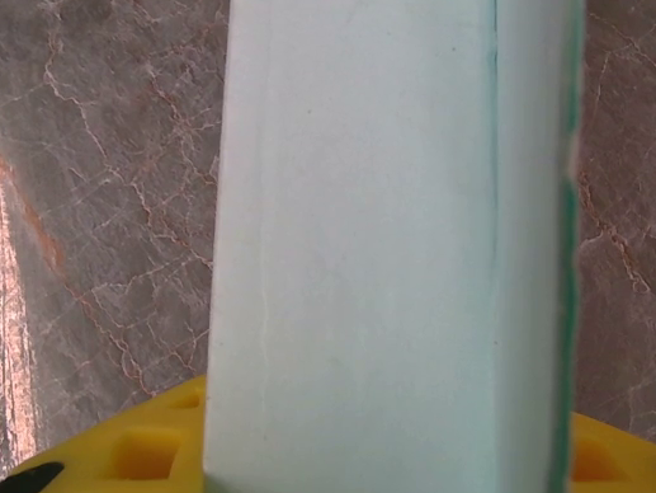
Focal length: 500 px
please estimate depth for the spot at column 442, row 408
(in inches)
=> 2.4 in
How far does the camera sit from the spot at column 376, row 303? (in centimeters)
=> 6.4 cm
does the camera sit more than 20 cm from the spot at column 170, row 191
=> no
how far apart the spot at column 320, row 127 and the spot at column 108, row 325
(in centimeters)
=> 12.3 cm
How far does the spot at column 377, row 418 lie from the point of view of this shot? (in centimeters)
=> 6.2 cm
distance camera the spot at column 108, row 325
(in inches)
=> 6.4 in
